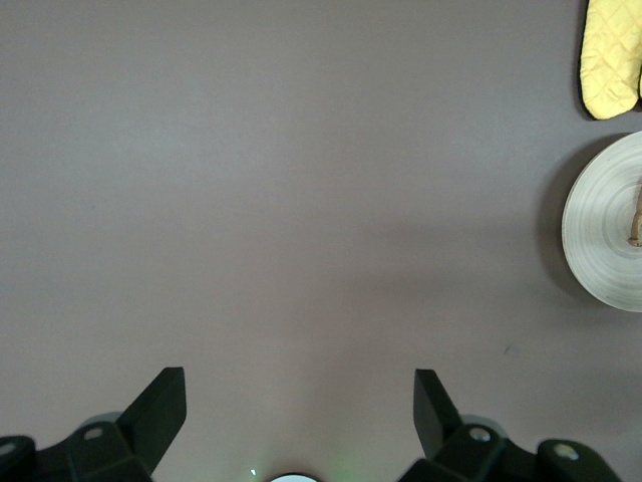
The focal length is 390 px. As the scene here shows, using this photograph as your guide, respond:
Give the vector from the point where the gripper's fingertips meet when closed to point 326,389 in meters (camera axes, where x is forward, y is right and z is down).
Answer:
(0.536, 0.015, 0.197)

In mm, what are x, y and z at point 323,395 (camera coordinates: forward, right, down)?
(702, -1, 271)

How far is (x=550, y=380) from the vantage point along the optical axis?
2.330ft

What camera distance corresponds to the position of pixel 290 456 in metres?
0.721

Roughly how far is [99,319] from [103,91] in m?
0.377

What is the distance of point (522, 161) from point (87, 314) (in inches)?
30.80

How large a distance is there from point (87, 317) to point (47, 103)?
35.4 cm

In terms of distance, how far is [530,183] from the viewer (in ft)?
2.134

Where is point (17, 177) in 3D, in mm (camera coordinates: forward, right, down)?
(625, -497, -110)

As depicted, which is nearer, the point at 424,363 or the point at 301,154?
the point at 301,154

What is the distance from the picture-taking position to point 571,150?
643 millimetres

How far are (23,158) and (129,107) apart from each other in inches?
7.56

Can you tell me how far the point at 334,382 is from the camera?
2.293 feet

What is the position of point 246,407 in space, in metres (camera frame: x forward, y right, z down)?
(0.702, -0.141, 0.293)

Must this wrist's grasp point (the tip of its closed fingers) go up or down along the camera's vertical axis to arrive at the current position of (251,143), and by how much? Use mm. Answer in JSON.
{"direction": "up", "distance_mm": 227}

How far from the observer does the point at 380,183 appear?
0.642m

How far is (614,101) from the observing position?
0.615 metres

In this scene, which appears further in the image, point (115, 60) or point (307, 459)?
point (307, 459)

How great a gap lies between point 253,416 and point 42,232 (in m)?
0.479

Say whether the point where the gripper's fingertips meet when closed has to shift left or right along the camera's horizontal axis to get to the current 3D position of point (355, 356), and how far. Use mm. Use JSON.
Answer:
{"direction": "right", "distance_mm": 66}

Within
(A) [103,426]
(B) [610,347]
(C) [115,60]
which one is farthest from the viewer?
(B) [610,347]

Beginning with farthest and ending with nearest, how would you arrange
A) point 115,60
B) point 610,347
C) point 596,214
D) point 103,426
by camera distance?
point 610,347, point 596,214, point 115,60, point 103,426

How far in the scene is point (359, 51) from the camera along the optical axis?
60.8 cm

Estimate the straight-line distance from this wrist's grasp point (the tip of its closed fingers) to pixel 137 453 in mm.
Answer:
67

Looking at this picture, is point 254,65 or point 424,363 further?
point 424,363

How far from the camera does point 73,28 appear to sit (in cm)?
59.1

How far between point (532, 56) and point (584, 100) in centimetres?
10.9
